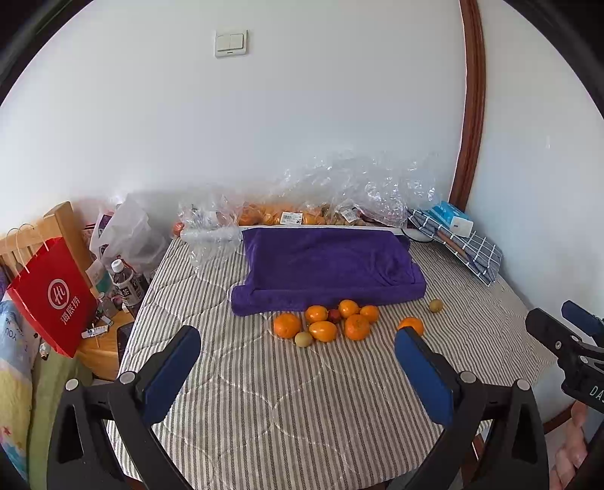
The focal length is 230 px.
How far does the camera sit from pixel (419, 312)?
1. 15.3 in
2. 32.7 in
1

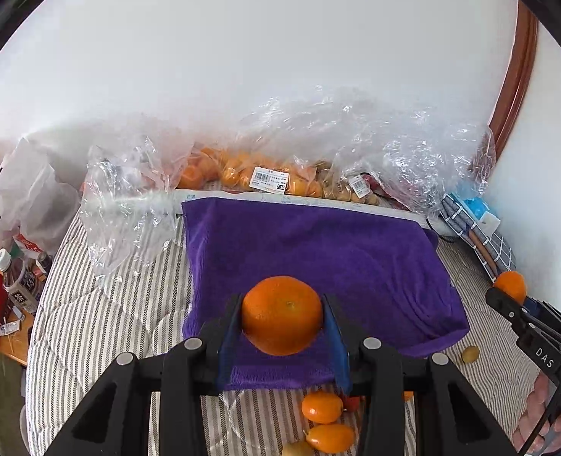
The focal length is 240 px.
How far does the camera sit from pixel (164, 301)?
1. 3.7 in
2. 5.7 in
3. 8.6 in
3

